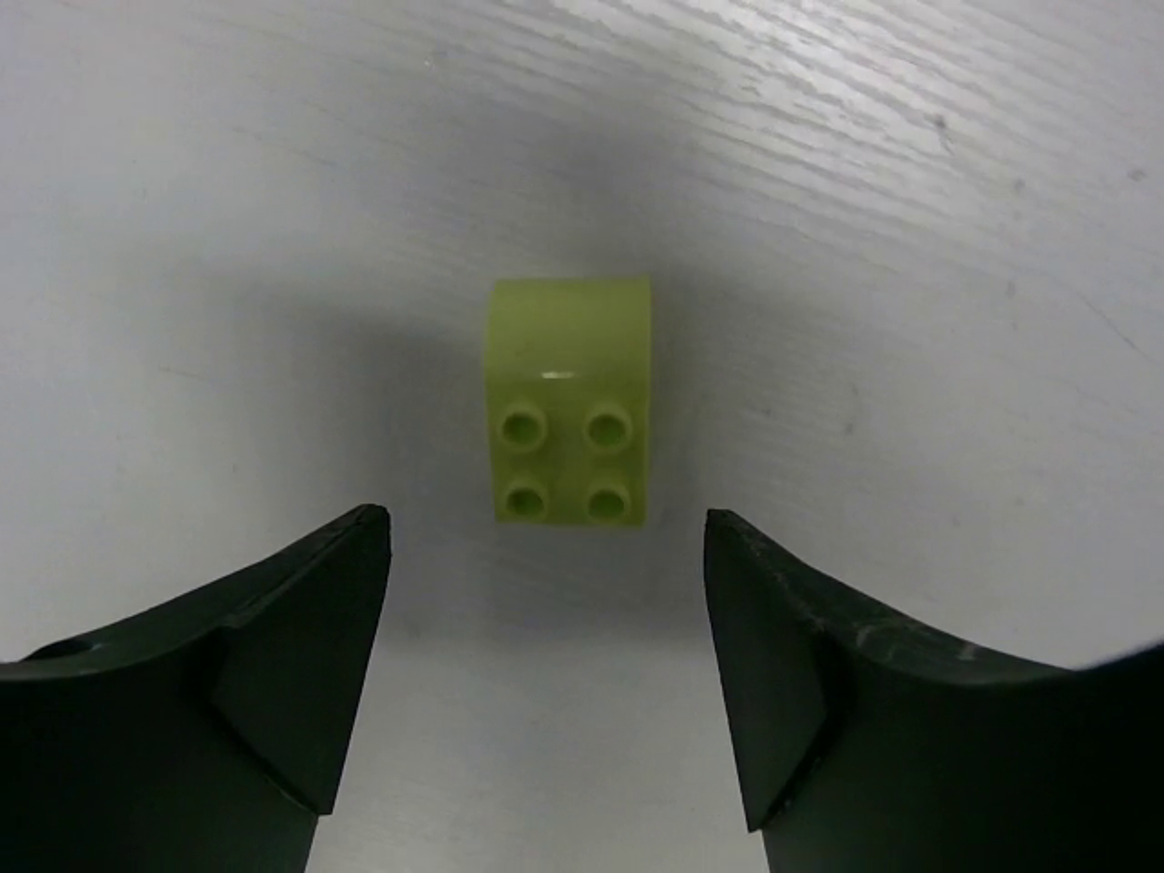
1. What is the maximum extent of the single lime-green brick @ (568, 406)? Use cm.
4.9 centimetres
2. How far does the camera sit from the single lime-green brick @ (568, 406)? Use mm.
134 millimetres
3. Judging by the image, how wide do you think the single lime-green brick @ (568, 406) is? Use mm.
31 millimetres
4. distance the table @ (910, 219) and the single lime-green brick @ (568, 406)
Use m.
0.073 metres
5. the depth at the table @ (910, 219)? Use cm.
13.3 centimetres
